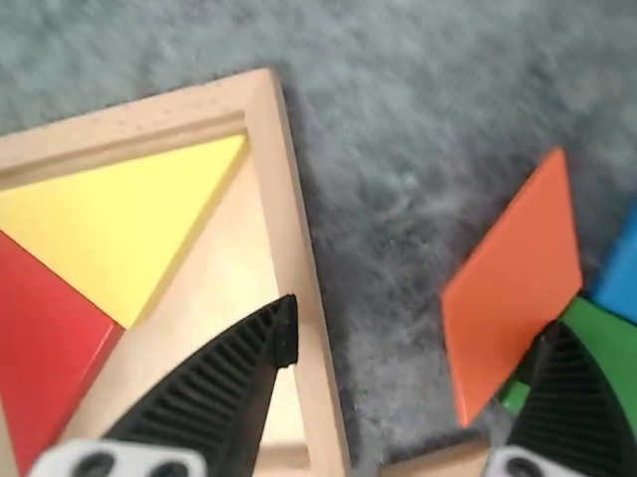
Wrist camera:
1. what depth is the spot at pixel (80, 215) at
Approx. 14.0 centimetres
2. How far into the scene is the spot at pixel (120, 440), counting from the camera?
Approx. 7.8 centimetres
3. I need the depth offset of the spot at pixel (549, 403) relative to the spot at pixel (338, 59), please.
Approx. -3.6 centimetres
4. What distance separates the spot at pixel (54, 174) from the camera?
Approx. 14.6 centimetres
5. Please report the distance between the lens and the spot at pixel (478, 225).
Approx. 12.3 centimetres
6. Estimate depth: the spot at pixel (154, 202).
Approx. 13.3 centimetres
